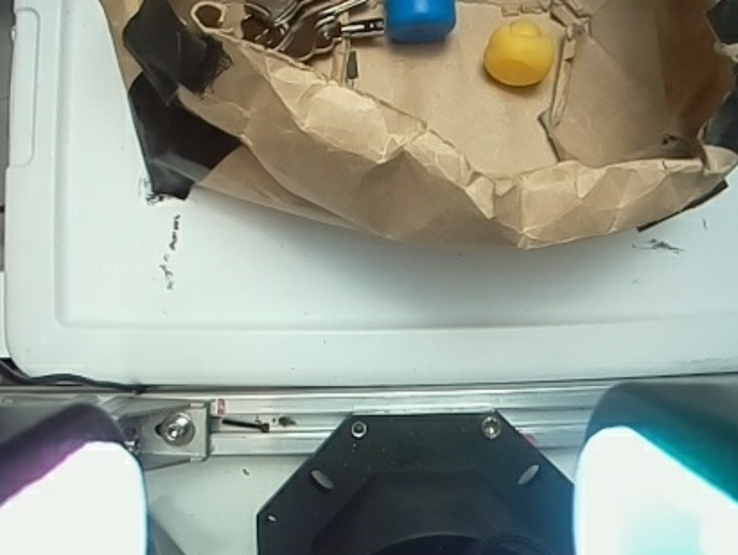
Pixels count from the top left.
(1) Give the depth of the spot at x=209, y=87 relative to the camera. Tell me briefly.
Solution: The estimated depth of the spot at x=209, y=87 from the camera is 18.9 centimetres.
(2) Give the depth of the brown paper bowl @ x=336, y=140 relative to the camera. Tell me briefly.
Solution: The estimated depth of the brown paper bowl @ x=336, y=140 from the camera is 17.9 centimetres.
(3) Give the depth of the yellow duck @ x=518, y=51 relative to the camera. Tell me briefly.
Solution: The estimated depth of the yellow duck @ x=518, y=51 from the camera is 27.3 centimetres.
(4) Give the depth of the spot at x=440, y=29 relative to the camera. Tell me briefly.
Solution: The estimated depth of the spot at x=440, y=29 from the camera is 27.1 centimetres.
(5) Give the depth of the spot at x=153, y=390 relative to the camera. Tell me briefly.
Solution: The estimated depth of the spot at x=153, y=390 from the camera is 28.6 centimetres.
